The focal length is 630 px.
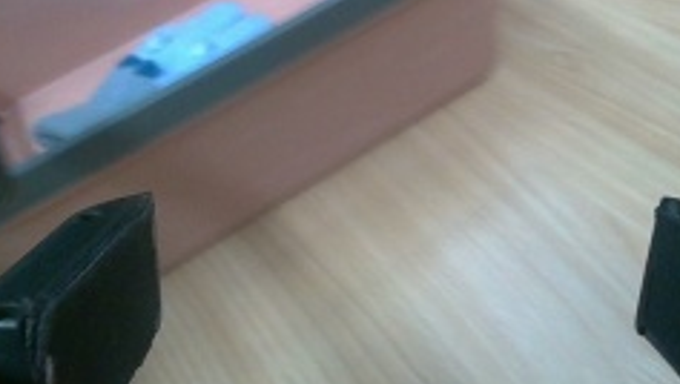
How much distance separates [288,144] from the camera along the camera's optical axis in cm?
25.6

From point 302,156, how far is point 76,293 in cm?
20.0

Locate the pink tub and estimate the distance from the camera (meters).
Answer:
(305,104), 0.246 meters

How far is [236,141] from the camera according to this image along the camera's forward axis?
0.779ft

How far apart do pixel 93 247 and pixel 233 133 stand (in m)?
0.16

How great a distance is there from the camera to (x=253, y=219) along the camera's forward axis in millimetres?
276

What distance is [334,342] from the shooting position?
0.765 feet

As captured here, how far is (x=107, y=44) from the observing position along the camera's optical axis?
373 millimetres

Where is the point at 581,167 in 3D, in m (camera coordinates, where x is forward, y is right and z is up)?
(0.261, 0.101, 0.010)

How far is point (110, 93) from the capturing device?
0.30 metres

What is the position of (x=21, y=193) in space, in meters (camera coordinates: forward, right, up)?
(0.196, -0.101, 0.000)

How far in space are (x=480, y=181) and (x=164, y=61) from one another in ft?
0.55

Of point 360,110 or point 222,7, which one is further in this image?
point 222,7

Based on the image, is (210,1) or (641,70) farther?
(210,1)

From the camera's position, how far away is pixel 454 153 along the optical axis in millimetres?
280

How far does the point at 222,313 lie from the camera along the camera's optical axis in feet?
0.82

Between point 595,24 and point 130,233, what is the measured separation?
29.4 centimetres

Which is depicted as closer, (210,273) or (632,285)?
(632,285)
